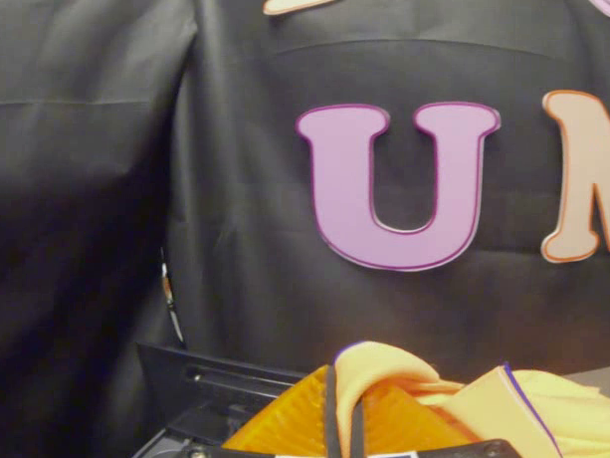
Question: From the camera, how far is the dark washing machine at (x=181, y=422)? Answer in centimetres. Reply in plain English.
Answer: The dark washing machine at (x=181, y=422) sits 37.0 cm from the camera.

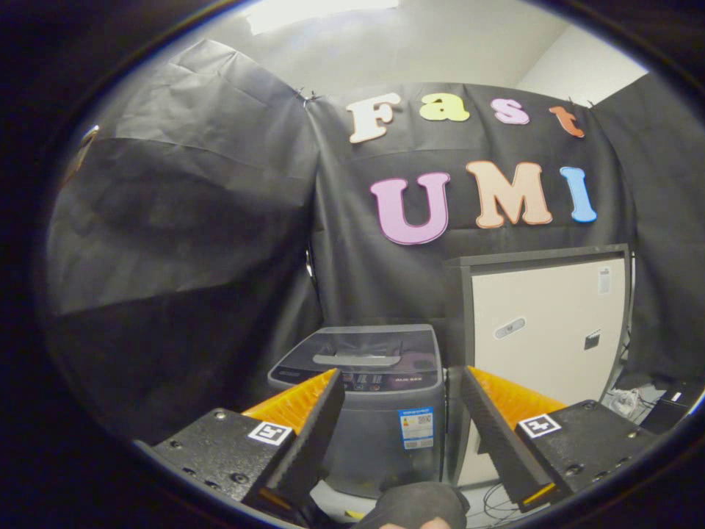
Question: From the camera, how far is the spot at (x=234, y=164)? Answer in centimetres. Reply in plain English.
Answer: The spot at (x=234, y=164) sits 39.0 cm from the camera.

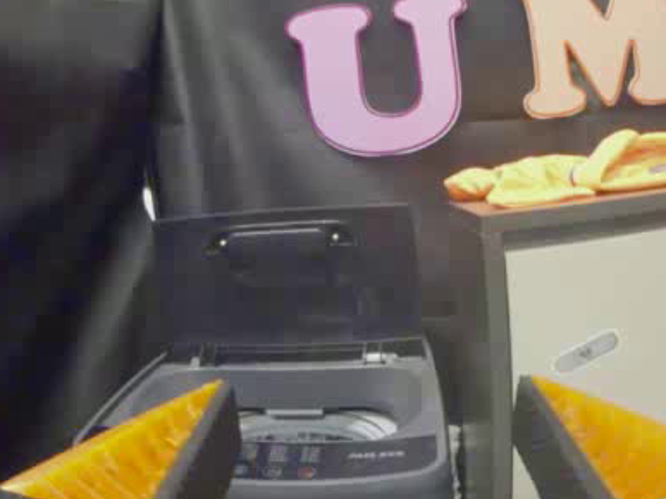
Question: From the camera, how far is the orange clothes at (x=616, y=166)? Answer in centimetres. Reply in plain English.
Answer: The orange clothes at (x=616, y=166) sits 47.0 cm from the camera.

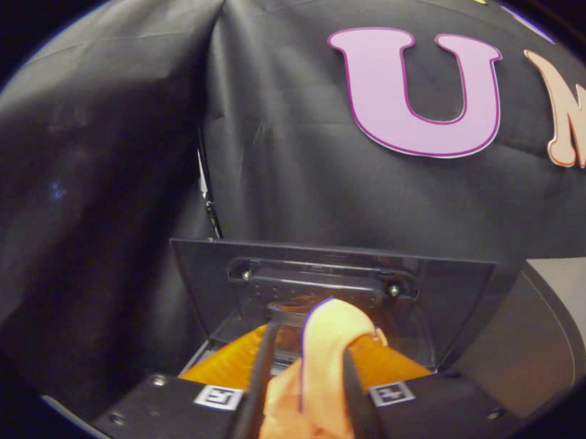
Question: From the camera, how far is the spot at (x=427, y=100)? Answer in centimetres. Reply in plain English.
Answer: The spot at (x=427, y=100) sits 29.8 cm from the camera.

